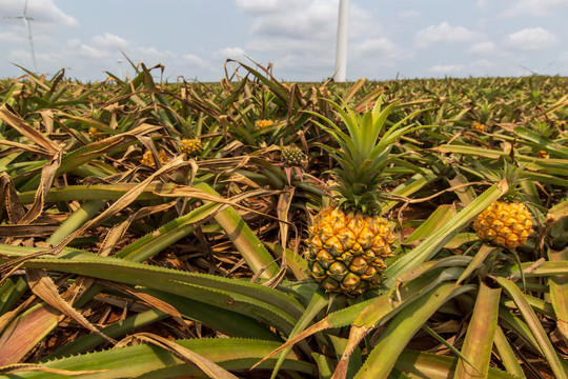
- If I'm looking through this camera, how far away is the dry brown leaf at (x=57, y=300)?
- I'd estimate 47 cm.
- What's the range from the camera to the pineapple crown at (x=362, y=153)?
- Somewhere near 52 cm.
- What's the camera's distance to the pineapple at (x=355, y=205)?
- I'd say 53 cm.
